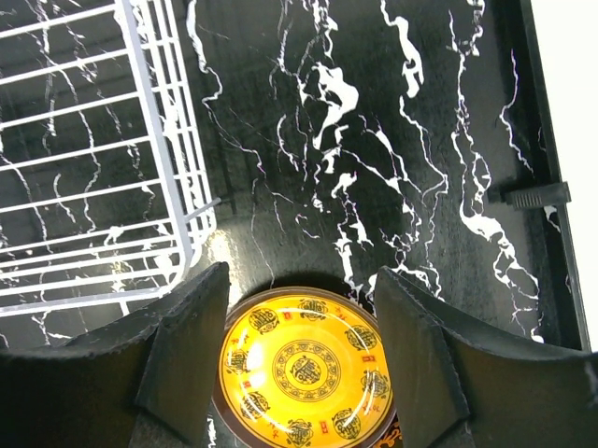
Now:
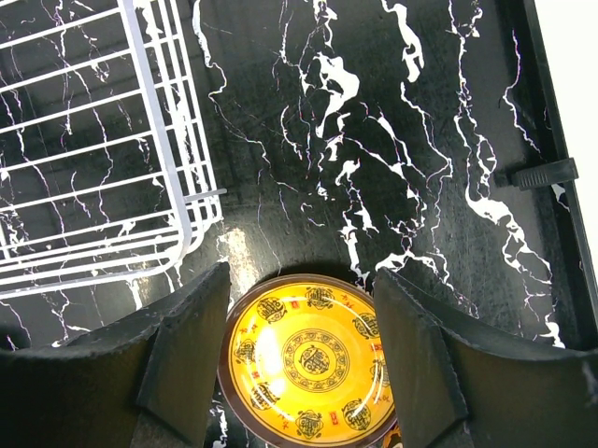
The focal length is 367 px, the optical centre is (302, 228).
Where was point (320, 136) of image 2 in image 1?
[317, 148]
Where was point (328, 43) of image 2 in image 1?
[328, 53]
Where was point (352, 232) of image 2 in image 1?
[347, 245]
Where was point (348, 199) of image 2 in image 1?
[343, 211]
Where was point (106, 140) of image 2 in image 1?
[94, 144]
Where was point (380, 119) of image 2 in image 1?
[378, 133]
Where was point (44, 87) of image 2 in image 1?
[26, 85]
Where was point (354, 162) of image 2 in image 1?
[351, 175]
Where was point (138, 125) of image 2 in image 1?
[128, 129]
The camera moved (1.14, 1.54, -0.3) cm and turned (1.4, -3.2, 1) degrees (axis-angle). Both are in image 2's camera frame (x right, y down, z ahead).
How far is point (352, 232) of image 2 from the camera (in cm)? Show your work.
Same point in image 1: (347, 245)
Lens distortion: small
With the camera's turn undone = (347, 245) rotated by (-1.4, 3.2, -1) degrees = (368, 253)
Shift in y = 253 - 232 = 21 px
Pixels from centre = 253 - 228 = 25 px
Depth = (focal length * move down - pixels from centre * move ahead) / shift = (367 * 1.54 - 25 * (-0.3)) / 21 = (565.18 - (-7.5)) / 21 = 572.68 / 21 = 27.3 cm
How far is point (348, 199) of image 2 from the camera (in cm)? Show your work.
Same point in image 1: (343, 211)
Lens distortion: small
With the camera's turn undone = (343, 211) rotated by (-1.4, 3.2, -1) degrees = (364, 219)
Shift in y = 219 - 199 = 20 px
Pixels from centre = 219 - 228 = -9 px
Depth = (focal length * move down - pixels from centre * move ahead) / shift = (367 * 1.54 - (-9) * (-0.3)) / 20 = (565.18 - 2.7) / 20 = 562.48 / 20 = 28.1 cm
